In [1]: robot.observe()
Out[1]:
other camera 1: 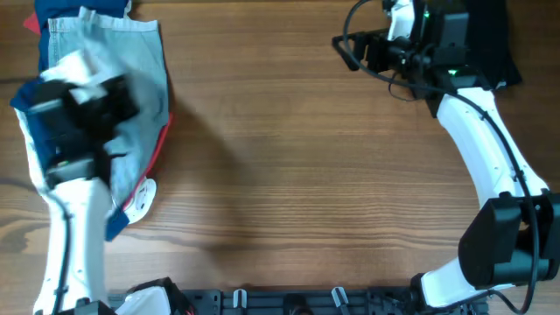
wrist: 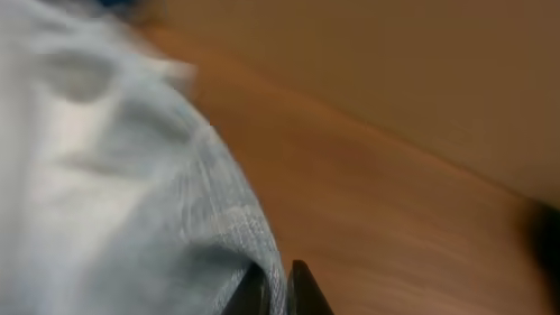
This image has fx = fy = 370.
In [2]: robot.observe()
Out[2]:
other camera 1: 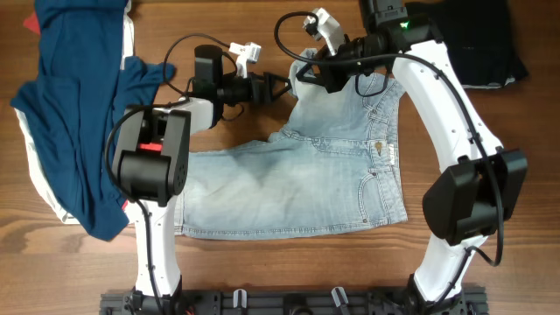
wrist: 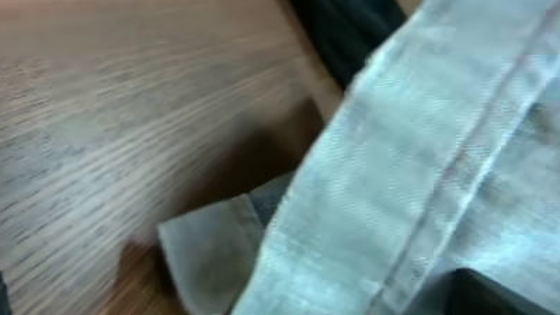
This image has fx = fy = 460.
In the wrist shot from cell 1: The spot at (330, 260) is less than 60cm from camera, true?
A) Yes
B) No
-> A
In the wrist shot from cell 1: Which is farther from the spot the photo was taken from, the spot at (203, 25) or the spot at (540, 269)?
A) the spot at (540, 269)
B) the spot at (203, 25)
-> A
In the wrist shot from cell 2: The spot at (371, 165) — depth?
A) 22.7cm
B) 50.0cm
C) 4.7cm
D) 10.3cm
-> D
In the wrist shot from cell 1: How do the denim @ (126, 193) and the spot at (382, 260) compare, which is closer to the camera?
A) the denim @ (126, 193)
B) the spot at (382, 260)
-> A
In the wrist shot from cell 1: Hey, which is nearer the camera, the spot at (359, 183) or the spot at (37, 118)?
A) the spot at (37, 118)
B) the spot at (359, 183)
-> A
